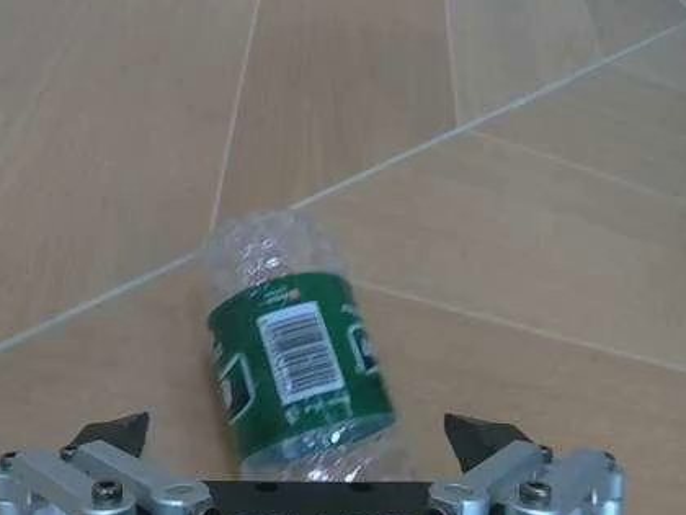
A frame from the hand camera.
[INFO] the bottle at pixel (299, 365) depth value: 0.22 metres
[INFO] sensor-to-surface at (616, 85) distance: 0.53 metres
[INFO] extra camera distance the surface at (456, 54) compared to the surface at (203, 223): 0.17 metres
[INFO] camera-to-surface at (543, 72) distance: 0.50 metres
